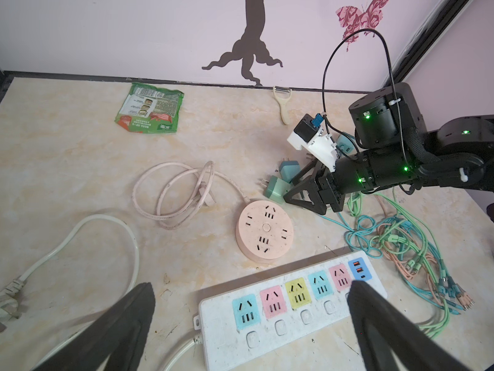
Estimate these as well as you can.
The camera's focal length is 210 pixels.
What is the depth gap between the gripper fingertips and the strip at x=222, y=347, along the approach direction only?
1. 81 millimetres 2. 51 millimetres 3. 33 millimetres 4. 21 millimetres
1
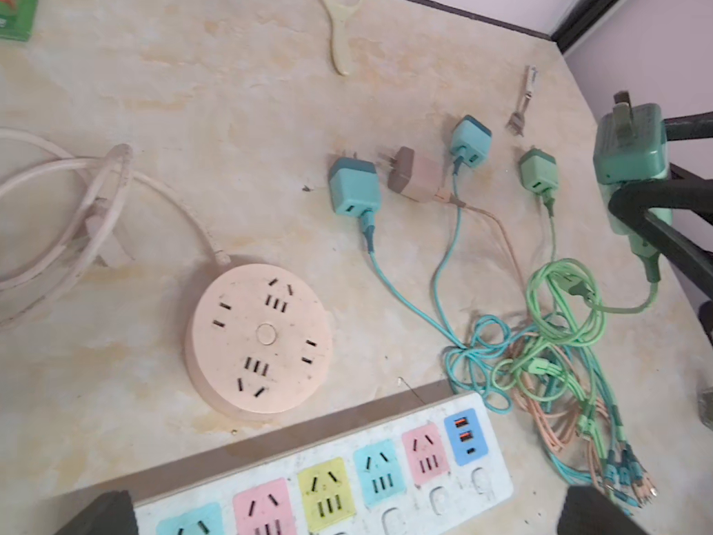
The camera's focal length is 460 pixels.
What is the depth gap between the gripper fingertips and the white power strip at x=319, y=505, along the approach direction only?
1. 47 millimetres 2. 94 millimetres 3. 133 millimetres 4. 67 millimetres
3
